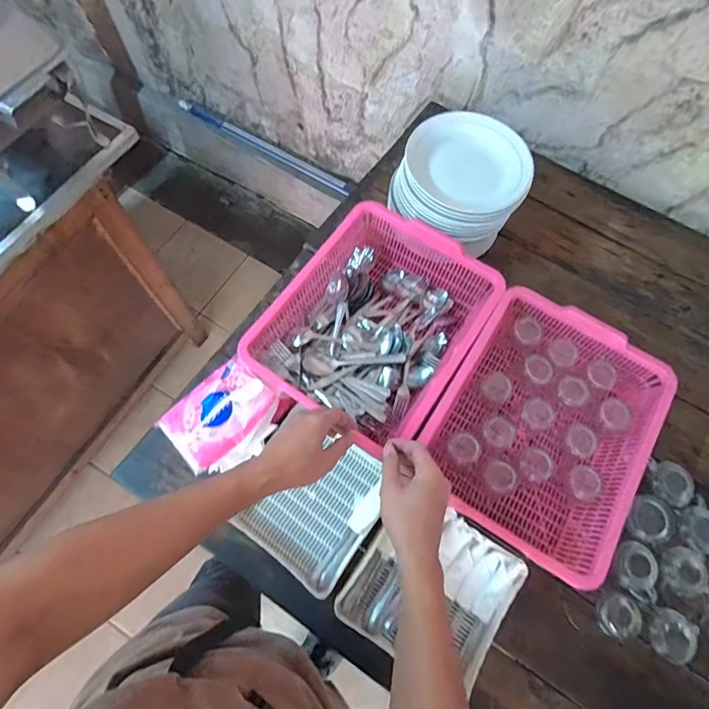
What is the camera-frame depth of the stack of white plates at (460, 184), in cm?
83.7
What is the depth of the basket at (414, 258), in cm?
78.4
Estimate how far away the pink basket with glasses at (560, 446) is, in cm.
73.6
